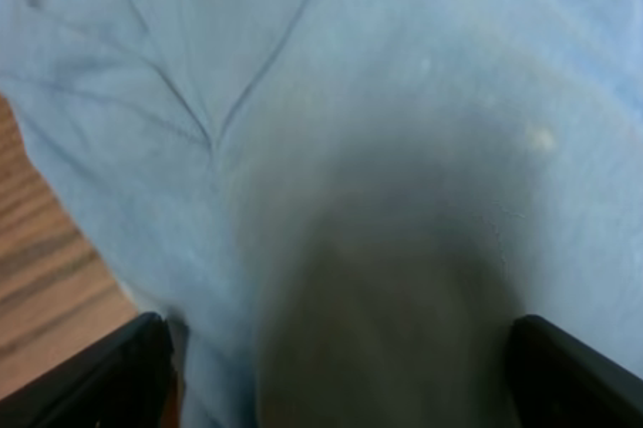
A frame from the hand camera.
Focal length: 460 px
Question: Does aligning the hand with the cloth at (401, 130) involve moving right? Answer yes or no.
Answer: yes

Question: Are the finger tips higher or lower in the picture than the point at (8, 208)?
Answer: lower

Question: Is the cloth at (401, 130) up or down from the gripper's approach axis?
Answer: up

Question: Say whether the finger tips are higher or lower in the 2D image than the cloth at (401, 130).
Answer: lower

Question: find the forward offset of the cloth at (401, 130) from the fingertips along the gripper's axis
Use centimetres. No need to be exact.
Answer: 3 centimetres

